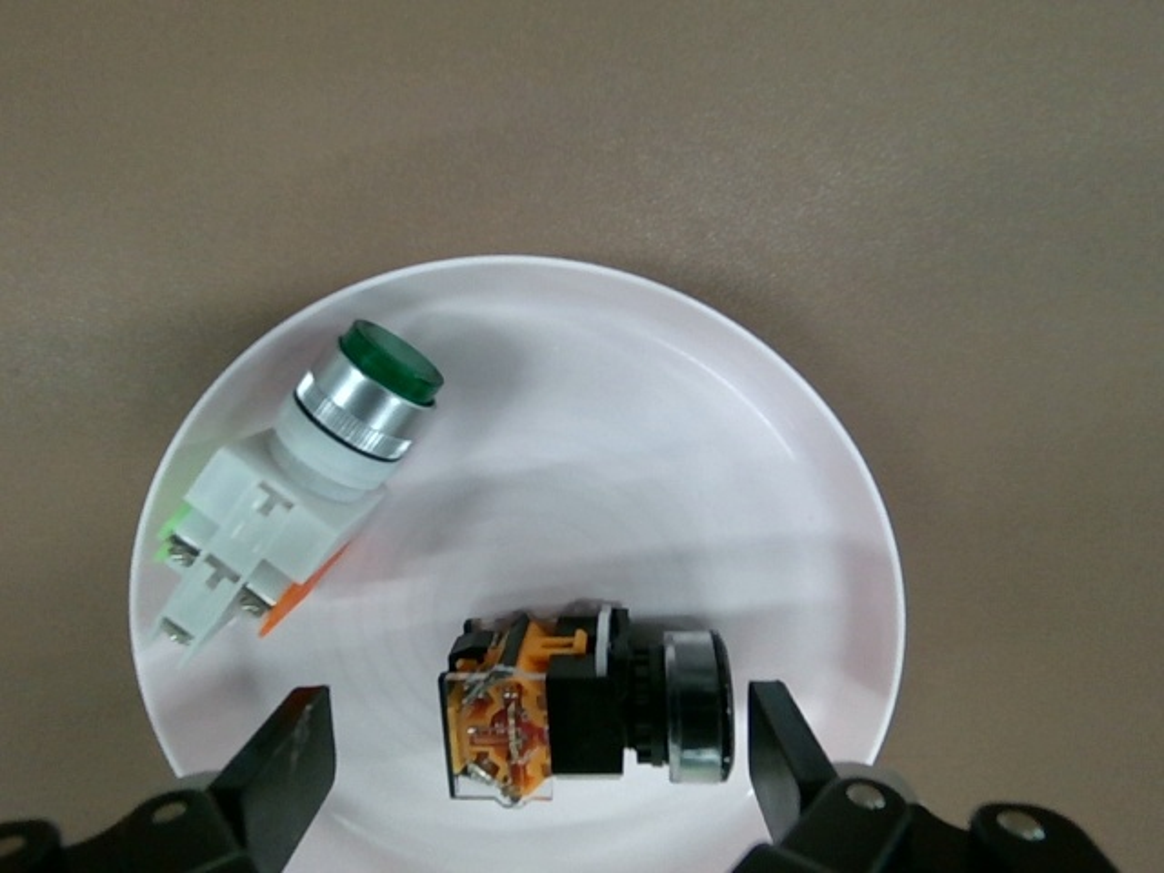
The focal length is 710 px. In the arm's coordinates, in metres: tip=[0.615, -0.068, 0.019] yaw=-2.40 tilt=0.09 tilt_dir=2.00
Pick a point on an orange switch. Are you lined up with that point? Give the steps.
Orange switch: at (582, 702)
Spot straight below the gripper: (539, 695)
Offset right in the image ~ 0.010 m
Offset up in the image ~ 0.000 m
Image right, in the arm's axes = (cos(yaw), sin(yaw)) = (cos(-2.40), sin(-2.40)) = (-0.737, -0.675)
Image up, in the arm's axes = (-sin(yaw), cos(yaw)) = (0.675, -0.737)
Move = offset right * image right + offset up * image up = 0.010 * (-0.737, -0.675) + 0.000 * (0.675, -0.737) = (-0.007, -0.007) m
New position = tip + move = (0.615, -0.068) + (-0.007, -0.007) = (0.608, -0.075) m
Length of the move = sqrt((-0.007)**2 + (-0.007)**2) = 0.010 m
Lined up (within 0.02 m)? 0.010 < 0.02, so yes
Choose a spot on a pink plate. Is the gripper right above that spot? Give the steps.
Pink plate: at (764, 457)
Spot straight below the gripper: (539, 695)
Offset right in the image ~ 0.055 m
Offset up in the image ~ 0.053 m
Image right, in the arm's axes = (cos(yaw), sin(yaw)) = (cos(-2.40), sin(-2.40)) = (-0.737, -0.675)
Image up, in the arm's axes = (-sin(yaw), cos(yaw)) = (0.675, -0.737)
Move = offset right * image right + offset up * image up = 0.055 * (-0.737, -0.675) + 0.053 * (0.675, -0.737) = (-0.005, -0.076) m
New position = tip + move = (0.615, -0.068) + (-0.005, -0.076) = (0.610, -0.144) m
Length of the move = sqrt((-0.005)**2 + (-0.076)**2) = 0.076 m
Lined up (within 0.02 m)? 0.076 >= 0.02, so no
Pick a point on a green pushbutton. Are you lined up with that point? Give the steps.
Green pushbutton: at (293, 511)
Spot straight below the gripper: (539, 695)
Offset right in the image ~ -0.049 m
Offset up in the image ~ 0.049 m
Image right, in the arm's axes = (cos(yaw), sin(yaw)) = (cos(-2.40), sin(-2.40)) = (-0.737, -0.675)
Image up, in the arm's axes = (-sin(yaw), cos(yaw)) = (0.675, -0.737)
Move = offset right * image right + offset up * image up = -0.049 * (-0.737, -0.675) + 0.049 * (0.675, -0.737) = (0.069, -0.003) m
New position = tip + move = (0.615, -0.068) + (0.069, -0.003) = (0.684, -0.071) m
Length of the move = sqrt(0.069**2 + (-0.003)**2) = 0.069 m
Lined up (within 0.02 m)? 0.069 >= 0.02, so no
